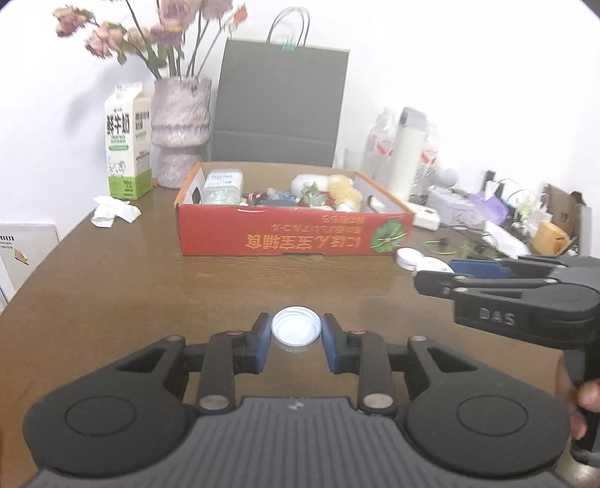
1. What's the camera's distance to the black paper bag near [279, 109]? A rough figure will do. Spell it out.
Twenty inches
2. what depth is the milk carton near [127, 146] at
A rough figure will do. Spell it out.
Seventeen inches
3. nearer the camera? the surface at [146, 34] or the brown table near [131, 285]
The brown table near [131, 285]
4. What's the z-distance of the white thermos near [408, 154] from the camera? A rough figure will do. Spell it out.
Twenty-one inches
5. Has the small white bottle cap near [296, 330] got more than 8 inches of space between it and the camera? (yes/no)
No
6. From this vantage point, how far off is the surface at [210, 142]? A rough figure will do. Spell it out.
Twenty-two inches
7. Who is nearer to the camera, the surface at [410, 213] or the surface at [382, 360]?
The surface at [382, 360]
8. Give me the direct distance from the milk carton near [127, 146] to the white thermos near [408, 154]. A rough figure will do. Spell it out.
Twenty-two inches
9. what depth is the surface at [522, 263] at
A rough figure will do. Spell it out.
Six inches
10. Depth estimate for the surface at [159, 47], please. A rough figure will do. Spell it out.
Fifteen inches
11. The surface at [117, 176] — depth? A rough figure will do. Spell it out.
Eighteen inches
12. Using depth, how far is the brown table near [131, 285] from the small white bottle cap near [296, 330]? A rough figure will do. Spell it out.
Nine inches
